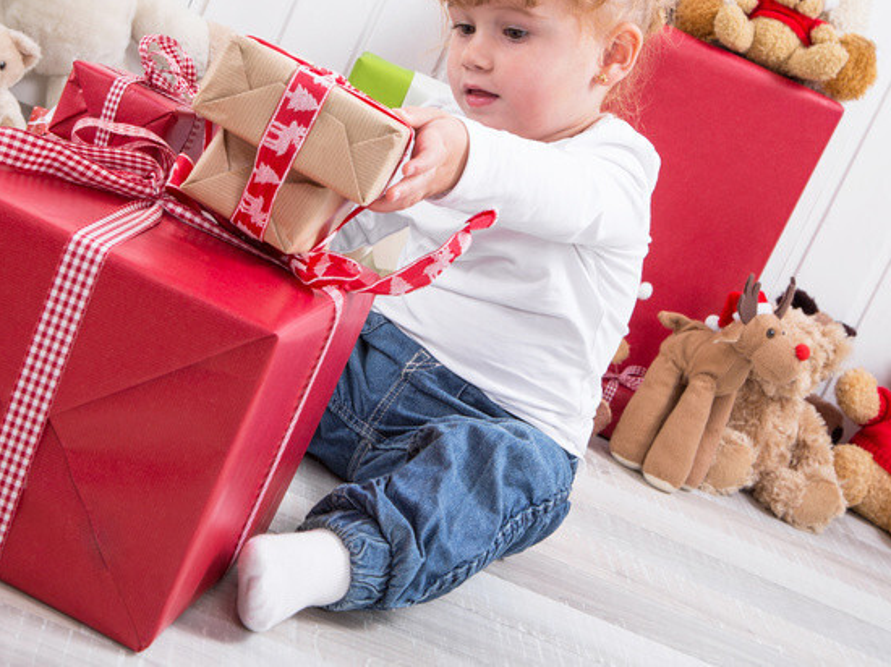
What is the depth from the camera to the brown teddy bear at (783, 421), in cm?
161.0
